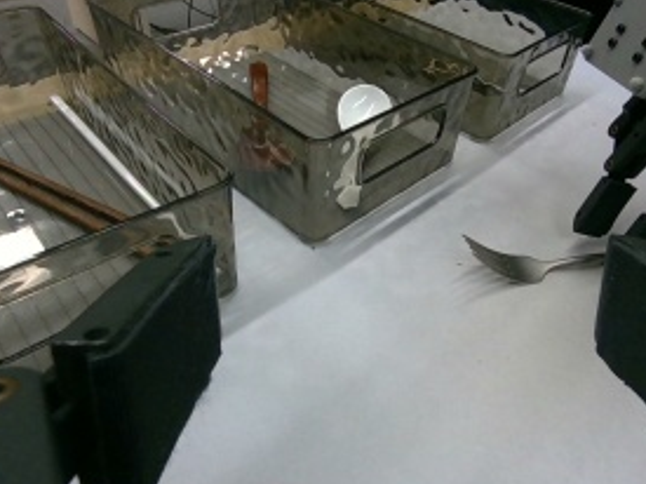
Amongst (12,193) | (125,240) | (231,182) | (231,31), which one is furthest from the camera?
(231,31)

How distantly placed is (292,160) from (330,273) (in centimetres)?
6.9

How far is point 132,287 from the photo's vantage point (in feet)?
0.26

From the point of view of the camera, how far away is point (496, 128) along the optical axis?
402 millimetres

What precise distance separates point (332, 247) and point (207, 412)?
4.79 inches

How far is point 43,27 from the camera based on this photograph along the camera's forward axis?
0.38 meters

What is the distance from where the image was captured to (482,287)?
0.29 meters

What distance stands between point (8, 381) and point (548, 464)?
0.22m

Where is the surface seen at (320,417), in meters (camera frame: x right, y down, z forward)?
(0.000, 0.080, 0.235)

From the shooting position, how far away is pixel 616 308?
0.274ft

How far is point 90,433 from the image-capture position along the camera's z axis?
69mm

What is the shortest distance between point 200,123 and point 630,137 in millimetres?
269

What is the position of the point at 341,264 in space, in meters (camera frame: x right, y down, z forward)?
(0.012, 0.013, 0.304)

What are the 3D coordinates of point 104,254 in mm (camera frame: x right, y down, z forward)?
(-88, 5, 214)

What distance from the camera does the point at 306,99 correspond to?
0.44 meters

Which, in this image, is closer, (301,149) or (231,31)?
(301,149)

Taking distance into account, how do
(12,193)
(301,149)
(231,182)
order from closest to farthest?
(231,182), (301,149), (12,193)

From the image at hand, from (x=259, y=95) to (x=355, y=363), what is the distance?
26.4 cm

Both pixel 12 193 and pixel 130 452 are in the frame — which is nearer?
pixel 130 452

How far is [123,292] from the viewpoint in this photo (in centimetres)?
7.8

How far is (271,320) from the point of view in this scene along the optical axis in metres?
0.27

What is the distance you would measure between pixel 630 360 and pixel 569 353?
0.663ft

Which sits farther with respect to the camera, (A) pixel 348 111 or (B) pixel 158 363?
(A) pixel 348 111
